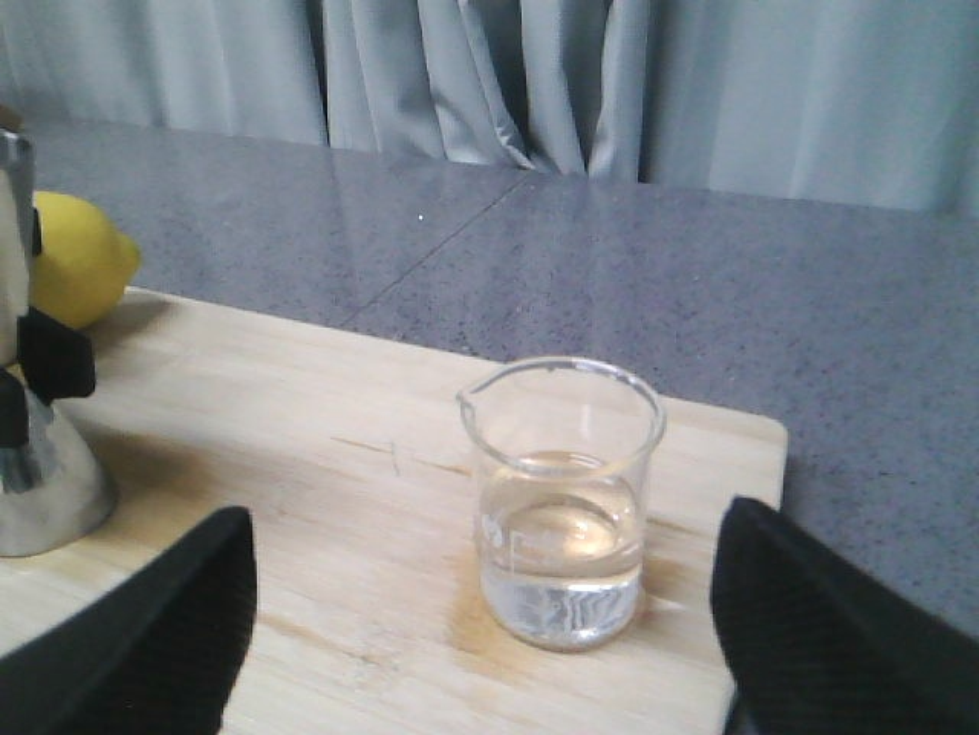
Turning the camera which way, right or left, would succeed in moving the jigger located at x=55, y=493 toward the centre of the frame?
Left.
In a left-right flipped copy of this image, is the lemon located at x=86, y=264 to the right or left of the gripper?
Right.
